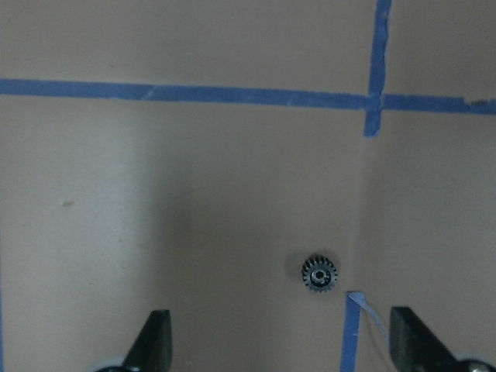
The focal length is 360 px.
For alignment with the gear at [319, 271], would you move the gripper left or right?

right

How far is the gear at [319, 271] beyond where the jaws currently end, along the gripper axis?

It's 7.2 cm.

